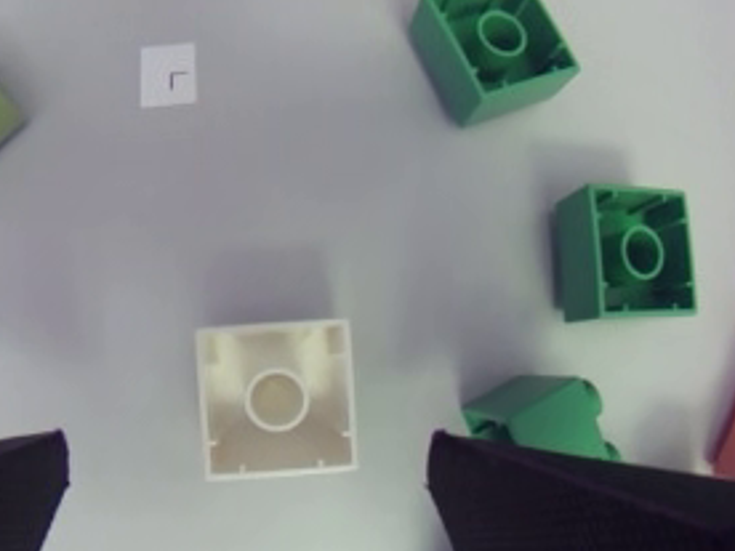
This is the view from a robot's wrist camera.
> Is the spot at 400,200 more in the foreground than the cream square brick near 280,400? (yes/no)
no
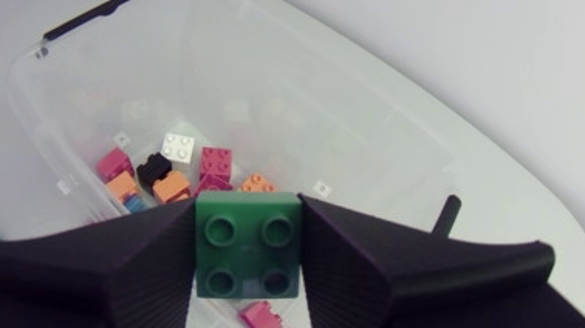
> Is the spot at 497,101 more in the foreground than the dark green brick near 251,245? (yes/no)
no
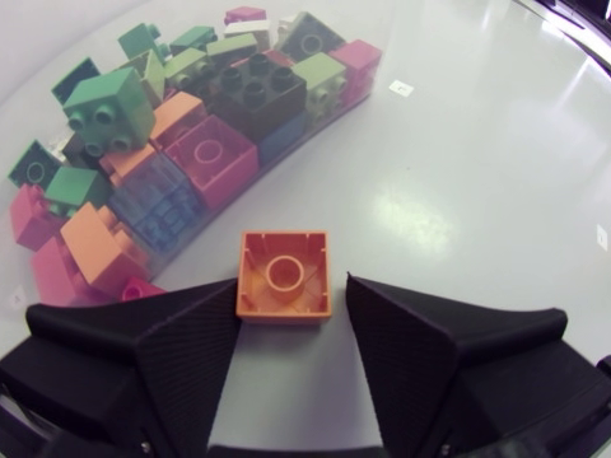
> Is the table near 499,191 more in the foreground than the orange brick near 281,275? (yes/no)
no
